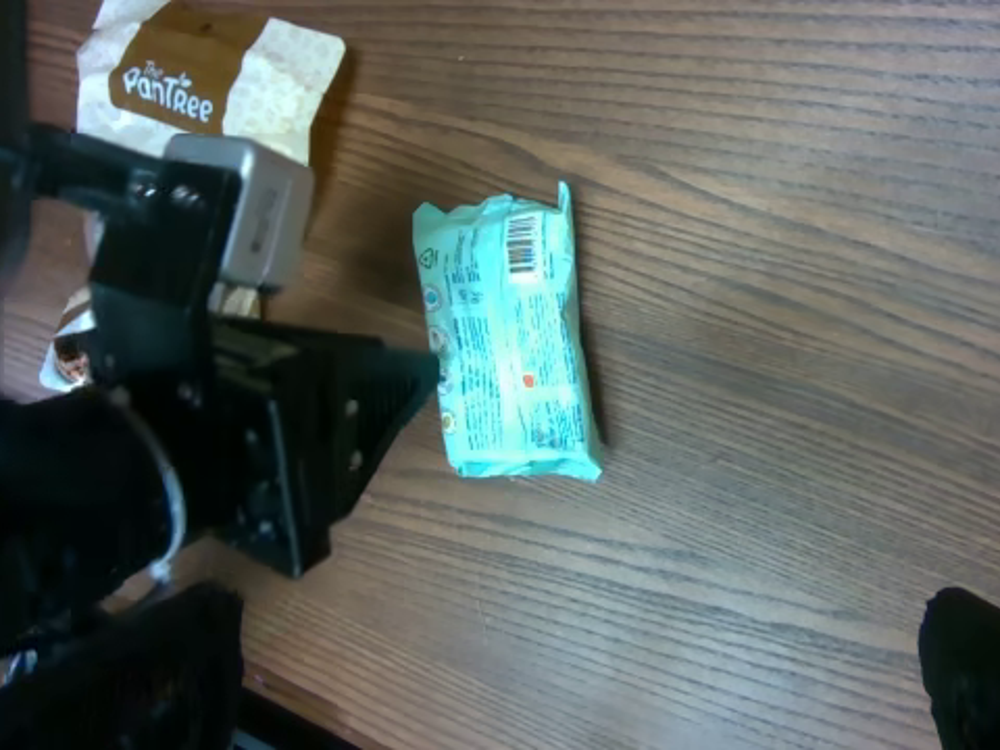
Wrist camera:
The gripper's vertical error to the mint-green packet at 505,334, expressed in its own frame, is 1.5 inches down.
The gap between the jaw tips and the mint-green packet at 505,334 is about 8.4 inches.
